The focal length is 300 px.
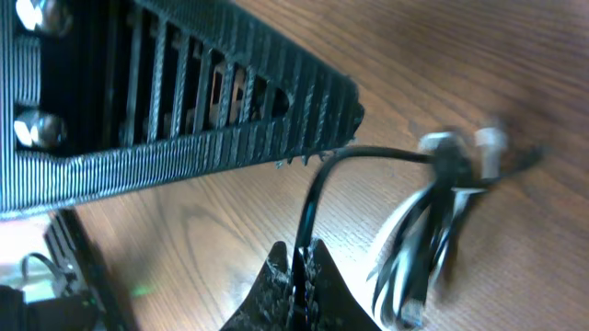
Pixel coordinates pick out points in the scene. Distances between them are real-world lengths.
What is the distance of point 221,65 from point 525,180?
234 mm

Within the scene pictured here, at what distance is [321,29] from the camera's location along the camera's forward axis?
32.4 centimetres

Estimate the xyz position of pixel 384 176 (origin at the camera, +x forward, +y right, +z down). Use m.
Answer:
(0.260, 0.080, 0.011)

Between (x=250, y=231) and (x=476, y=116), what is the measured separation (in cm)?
23.5

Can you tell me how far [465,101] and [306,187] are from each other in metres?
0.157

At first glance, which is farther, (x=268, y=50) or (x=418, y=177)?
(x=418, y=177)

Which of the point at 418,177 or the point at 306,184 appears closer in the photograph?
the point at 418,177

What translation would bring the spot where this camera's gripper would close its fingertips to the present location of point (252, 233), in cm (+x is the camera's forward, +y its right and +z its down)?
(22.3, -4.1, 3.8)

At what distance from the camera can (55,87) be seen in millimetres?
57

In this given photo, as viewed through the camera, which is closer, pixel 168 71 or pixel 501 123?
pixel 168 71

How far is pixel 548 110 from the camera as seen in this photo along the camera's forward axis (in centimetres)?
21.0

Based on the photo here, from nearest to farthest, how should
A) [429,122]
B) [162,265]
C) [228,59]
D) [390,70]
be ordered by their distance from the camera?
[228,59], [429,122], [390,70], [162,265]

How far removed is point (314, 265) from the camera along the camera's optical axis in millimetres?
75

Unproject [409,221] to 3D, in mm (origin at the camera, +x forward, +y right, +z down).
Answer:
(239, 94, 46)

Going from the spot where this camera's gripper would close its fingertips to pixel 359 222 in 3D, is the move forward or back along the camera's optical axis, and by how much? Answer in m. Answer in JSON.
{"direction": "forward", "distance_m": 0.168}

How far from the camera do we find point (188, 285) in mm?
350

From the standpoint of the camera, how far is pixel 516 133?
0.217 metres

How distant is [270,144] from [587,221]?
23.3 centimetres

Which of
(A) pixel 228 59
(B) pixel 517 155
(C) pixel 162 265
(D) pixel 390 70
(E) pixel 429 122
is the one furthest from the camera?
(C) pixel 162 265

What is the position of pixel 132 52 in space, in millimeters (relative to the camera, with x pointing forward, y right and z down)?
(62, -34, -23)

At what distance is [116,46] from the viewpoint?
6.2 centimetres

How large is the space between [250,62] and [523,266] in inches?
9.24

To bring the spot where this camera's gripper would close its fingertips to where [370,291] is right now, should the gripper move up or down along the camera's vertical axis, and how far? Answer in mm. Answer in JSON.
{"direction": "down", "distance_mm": 71}

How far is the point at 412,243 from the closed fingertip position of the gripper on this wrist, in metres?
0.168

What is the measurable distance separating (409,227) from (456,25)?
0.580 feet

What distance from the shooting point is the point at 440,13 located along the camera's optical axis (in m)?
0.262

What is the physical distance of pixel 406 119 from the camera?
259mm
